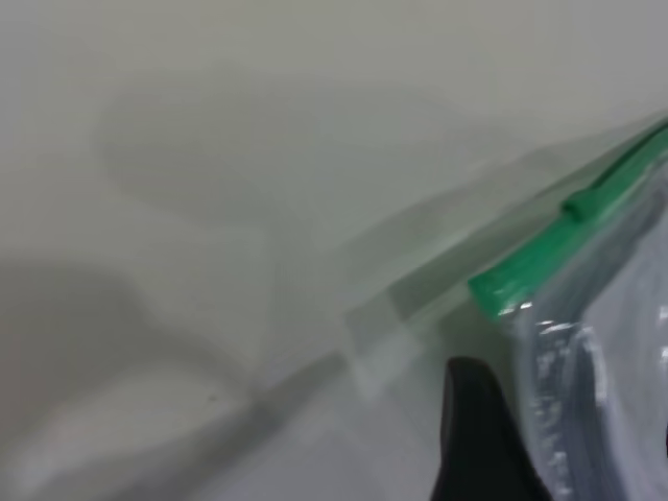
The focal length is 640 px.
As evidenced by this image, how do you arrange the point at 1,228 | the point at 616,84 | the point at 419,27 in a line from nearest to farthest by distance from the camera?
the point at 1,228 → the point at 419,27 → the point at 616,84

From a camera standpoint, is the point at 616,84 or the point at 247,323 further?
the point at 616,84

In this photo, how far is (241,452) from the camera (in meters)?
0.145

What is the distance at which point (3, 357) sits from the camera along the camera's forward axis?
0.394 feet

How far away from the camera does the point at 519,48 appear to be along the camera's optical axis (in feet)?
0.781

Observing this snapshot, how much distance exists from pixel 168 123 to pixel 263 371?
0.202ft

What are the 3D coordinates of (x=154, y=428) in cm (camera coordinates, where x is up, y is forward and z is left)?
(-3.6, 13.4, 3.9)

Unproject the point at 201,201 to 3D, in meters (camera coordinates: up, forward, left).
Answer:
(0.013, 0.149, 0.032)

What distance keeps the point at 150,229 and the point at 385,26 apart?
0.334 feet

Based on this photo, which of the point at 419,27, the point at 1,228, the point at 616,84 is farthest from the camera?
the point at 616,84

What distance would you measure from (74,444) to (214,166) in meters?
0.068

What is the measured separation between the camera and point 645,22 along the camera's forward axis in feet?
0.978

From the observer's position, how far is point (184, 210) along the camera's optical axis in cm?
14.6

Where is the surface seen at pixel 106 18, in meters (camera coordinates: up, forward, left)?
(0.053, 0.143, 0.052)

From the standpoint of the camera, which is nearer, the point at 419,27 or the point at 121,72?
the point at 121,72

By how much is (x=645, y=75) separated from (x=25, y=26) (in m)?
0.257

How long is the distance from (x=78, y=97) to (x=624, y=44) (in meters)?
0.239

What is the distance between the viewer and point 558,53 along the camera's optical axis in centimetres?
25.2

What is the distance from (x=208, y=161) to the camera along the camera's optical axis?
0.498 feet

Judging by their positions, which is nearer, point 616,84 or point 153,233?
point 153,233

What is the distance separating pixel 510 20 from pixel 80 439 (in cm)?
20.1

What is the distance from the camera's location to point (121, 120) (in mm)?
141

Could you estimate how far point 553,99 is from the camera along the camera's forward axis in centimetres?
24.6
